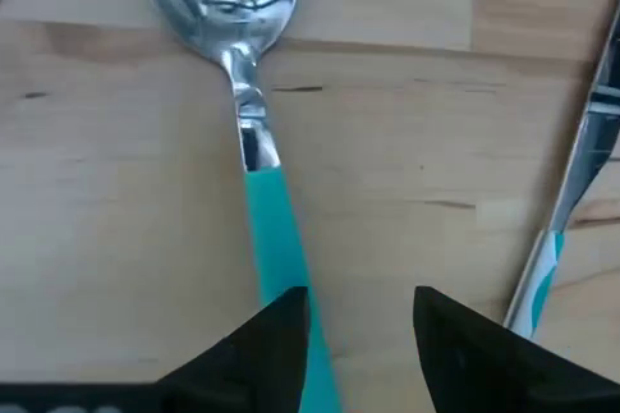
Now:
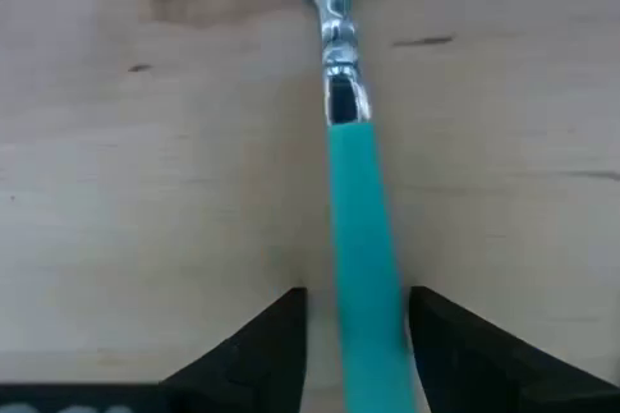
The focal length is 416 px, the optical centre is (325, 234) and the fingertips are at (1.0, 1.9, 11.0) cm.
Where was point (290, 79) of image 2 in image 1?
[192, 118]
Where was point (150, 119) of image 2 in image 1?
[47, 143]
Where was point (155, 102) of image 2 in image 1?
[52, 128]
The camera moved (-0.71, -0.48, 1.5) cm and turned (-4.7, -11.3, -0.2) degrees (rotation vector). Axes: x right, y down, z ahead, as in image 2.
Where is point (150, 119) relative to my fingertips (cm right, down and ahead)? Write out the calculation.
Match in image 1: (47, 143)
Lens distortion: small
With the camera's turn undone = (47, 143) rotated by (4.7, 11.3, 0.2) degrees = (149, 117)
Parallax in y = 117 - 119 = -2 px, too small to triangulate
Estimated depth ≈ 9.7 cm
Right of the camera = (x - centre x) · depth / focal length = (150 - 325) · 9.7 / 416 = -4.1 cm
Down from the camera = (y - centre y) · depth / focal length = (119 - 234) · 9.7 / 416 = -2.7 cm
From the fingertips = (right, down, depth) - fingertips = (-4.1, -2.7, 9.7) - (1.0, 1.9, 11.0) = (-5.1, -4.6, -1.3) cm
Between the fingers? no
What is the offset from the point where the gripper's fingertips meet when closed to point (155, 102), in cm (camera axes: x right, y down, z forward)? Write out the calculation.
Match in image 1: (52, 128)
Lens distortion: small
With the camera's turn undone = (52, 128) rotated by (4.7, 11.3, 0.2) degrees = (153, 103)
Parallax in x = 153 - 155 = -2 px, too small to triangulate
Estimated depth ≈ 9.6 cm
Right of the camera = (x - centre x) · depth / focal length = (155 - 325) · 9.6 / 416 = -3.9 cm
Down from the camera = (y - centre y) · depth / focal length = (102 - 234) · 9.6 / 416 = -3.0 cm
From the fingertips = (right, down, depth) - fingertips = (-3.9, -3.0, 9.6) - (1.0, 1.9, 11.0) = (-4.9, -4.9, -1.4) cm
Between the fingers? no
